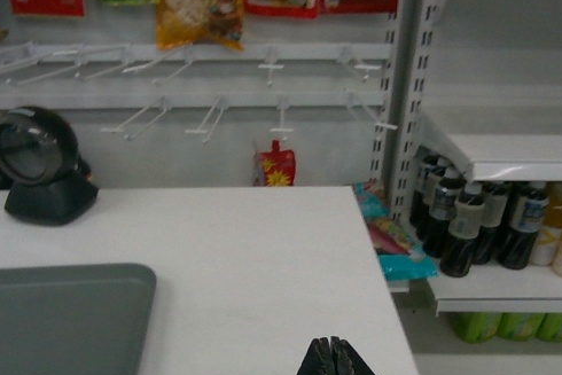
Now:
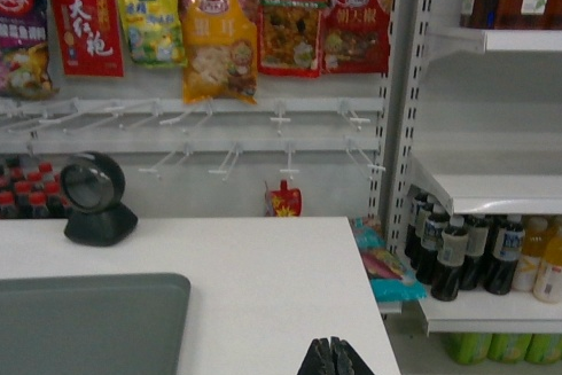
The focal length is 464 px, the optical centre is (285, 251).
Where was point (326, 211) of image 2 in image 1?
[323, 175]
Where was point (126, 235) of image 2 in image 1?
[83, 211]
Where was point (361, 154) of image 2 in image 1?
[365, 110]
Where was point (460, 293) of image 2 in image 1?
[472, 267]
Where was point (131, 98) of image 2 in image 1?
[96, 42]
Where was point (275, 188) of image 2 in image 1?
[266, 150]
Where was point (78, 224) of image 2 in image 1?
[21, 198]
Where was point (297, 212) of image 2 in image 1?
[291, 177]
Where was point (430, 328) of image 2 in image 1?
[439, 308]
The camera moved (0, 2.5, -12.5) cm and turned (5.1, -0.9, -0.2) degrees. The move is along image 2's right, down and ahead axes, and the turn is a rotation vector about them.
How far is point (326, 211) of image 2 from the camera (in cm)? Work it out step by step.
In image 1: (323, 175)
Lens distortion: small
With the camera's turn undone = (323, 175) rotated by (-5.1, 0.9, 0.2) degrees = (330, 217)
Shift in y = 217 - 211 = 6 px, too small to triangulate
Depth ~ 126.1 cm
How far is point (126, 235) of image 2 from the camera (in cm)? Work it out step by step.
In image 1: (83, 211)
Lens distortion: small
With the camera's turn undone = (83, 211) rotated by (-5.1, 0.9, 0.2) degrees = (92, 252)
Shift in x = 92 - 126 = -34 px
Pixels from centre = 92 - 285 = -193 px
Depth = (focal length * move right - pixels from centre * move ahead) / shift = (464 * 0 - (-193) * (-12.5)) / (-34) = (0 - 2412.5) / (-34) = -2412.5 / (-34) = 71.0 cm
